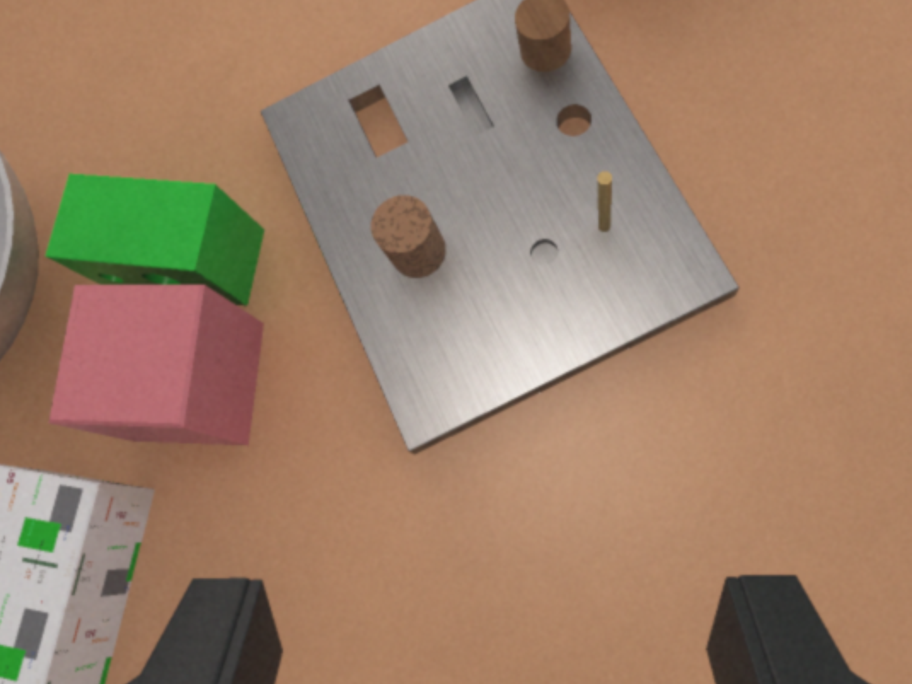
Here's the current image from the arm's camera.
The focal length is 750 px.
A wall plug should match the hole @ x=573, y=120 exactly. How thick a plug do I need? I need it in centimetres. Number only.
1.7
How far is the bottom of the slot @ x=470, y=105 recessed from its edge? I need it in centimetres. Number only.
0.7
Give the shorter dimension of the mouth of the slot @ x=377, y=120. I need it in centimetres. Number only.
1.8
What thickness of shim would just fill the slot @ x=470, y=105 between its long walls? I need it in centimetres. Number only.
1.0
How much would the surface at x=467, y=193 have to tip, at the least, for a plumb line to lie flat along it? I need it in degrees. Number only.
90
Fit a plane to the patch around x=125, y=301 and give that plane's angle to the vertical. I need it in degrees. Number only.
90
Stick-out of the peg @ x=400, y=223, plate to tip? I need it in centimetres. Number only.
3.2
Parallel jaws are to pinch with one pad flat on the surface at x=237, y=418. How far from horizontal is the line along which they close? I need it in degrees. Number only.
0
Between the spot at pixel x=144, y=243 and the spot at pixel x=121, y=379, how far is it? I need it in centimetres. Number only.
6.5
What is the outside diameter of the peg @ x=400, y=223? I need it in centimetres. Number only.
2.7
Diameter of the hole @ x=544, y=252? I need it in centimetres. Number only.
1.3
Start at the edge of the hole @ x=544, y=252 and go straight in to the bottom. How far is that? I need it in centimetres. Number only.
0.5
